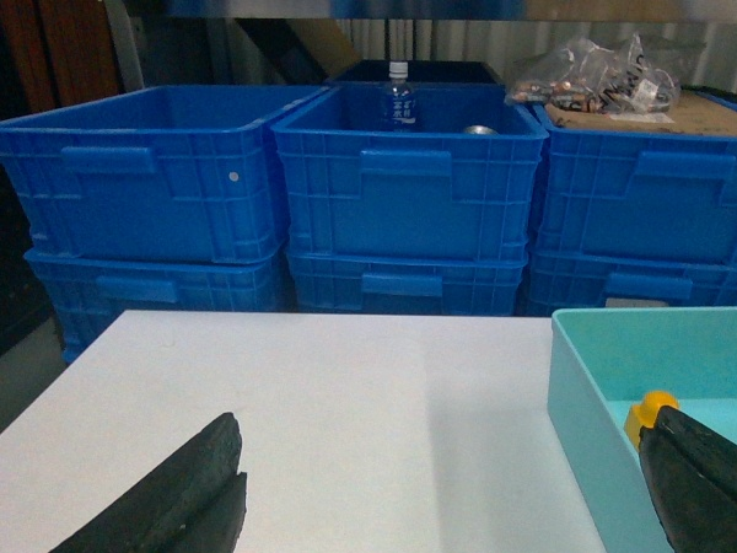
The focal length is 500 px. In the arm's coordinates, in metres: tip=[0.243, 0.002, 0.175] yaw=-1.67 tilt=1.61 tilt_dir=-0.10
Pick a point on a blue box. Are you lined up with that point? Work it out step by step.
Blue box: pixel (579, 380)
Where the gripper would land, going straight down: below the image
Error right in the image ≈ 0.124 m
Error up in the image ≈ 0.224 m
Image right, in the arm's axes = (cos(yaw), sin(yaw)) = (cos(-1.67), sin(-1.67)) = (-0.099, -0.995)
Image up, in the arm's axes = (-sin(yaw), cos(yaw)) = (0.995, -0.099)
Move = error right × image right + error up × image up = 0.124 × (-0.099, -0.995) + 0.224 × (0.995, -0.099) = (0.211, -0.146) m
New position = tip + move = (0.243, 0.002) + (0.211, -0.146) = (0.454, -0.144) m
Length of the move = √(0.211² + (-0.146)²) = 0.257 m
Lined up (within 0.02 m)? 0.257 ≥ 0.02, so no
